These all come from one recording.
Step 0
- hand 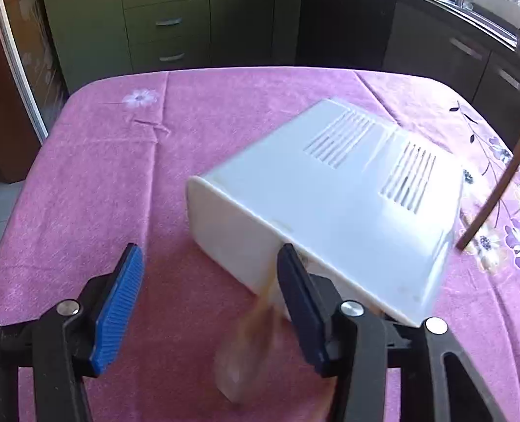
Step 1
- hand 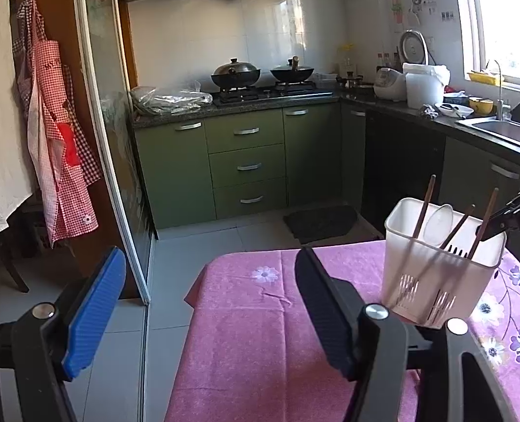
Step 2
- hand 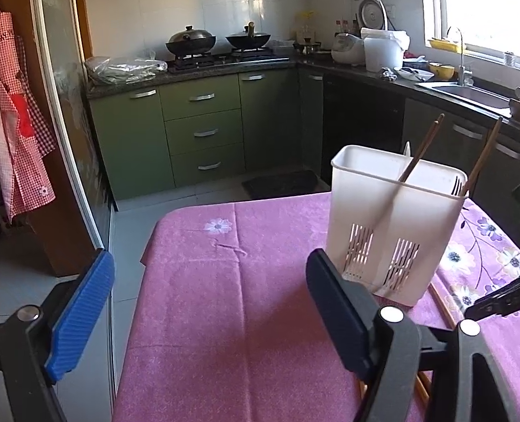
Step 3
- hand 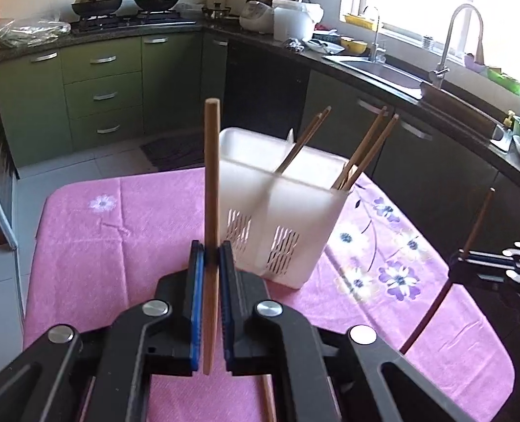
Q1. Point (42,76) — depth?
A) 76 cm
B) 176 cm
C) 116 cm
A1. C) 116 cm

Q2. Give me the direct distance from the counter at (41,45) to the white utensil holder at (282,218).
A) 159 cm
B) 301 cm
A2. A) 159 cm

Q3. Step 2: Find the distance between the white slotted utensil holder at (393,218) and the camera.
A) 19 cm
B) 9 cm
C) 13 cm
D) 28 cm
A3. D) 28 cm

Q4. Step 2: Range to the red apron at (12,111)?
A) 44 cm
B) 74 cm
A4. B) 74 cm

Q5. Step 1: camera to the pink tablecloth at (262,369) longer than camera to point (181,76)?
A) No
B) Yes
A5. A) No

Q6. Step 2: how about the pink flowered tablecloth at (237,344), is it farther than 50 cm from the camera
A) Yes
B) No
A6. B) No

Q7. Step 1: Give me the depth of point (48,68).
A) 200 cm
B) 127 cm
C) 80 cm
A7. C) 80 cm

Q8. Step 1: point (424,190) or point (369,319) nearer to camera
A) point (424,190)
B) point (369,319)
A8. B) point (369,319)

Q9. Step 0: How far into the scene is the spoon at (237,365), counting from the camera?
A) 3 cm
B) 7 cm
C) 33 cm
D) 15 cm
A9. D) 15 cm

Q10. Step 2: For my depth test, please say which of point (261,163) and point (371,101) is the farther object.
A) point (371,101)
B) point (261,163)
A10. B) point (261,163)

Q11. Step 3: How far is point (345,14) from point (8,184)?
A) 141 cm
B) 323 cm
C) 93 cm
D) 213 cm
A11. D) 213 cm

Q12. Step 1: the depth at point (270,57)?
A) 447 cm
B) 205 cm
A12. B) 205 cm

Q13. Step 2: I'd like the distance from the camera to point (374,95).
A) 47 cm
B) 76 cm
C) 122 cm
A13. C) 122 cm

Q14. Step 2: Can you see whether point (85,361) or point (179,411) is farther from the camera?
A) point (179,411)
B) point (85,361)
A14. B) point (85,361)

